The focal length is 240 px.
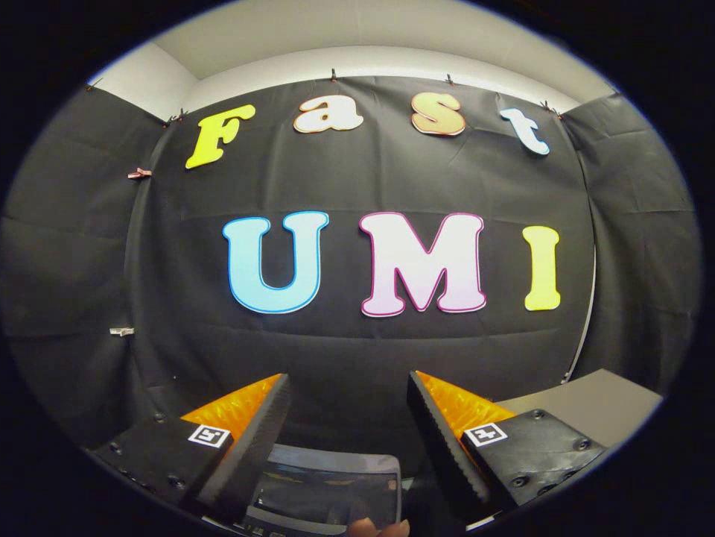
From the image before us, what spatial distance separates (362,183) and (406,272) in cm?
33.0

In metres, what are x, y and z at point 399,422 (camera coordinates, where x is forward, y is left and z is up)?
(0.623, -0.138, -0.560)

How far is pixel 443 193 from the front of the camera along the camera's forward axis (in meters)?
0.678

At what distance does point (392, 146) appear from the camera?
2.296 feet

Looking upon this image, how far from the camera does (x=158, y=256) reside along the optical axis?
2.312 feet

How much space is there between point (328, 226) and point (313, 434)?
30.82 inches

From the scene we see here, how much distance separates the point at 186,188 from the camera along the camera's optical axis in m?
0.738

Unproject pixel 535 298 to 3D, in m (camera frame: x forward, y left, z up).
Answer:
(0.627, -0.571, -0.103)

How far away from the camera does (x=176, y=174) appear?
751 mm

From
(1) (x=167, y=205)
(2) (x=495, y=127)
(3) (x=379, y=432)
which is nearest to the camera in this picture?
(3) (x=379, y=432)

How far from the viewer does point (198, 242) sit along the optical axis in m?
0.704

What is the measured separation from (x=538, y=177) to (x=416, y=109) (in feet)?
1.746

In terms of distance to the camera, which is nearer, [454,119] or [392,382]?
[392,382]

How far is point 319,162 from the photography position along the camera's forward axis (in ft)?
2.323

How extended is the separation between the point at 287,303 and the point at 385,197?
17.77 inches

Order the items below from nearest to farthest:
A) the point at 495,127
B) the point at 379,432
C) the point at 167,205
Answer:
the point at 379,432
the point at 495,127
the point at 167,205

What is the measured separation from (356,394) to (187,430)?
2.262 ft

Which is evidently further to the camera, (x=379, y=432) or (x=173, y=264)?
(x=173, y=264)

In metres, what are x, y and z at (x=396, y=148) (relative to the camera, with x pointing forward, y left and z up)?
(0.698, -0.128, 0.446)

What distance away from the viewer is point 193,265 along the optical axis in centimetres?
69.5

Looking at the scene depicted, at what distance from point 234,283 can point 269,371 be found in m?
0.327

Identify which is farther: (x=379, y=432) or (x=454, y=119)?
(x=454, y=119)

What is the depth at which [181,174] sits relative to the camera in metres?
0.749
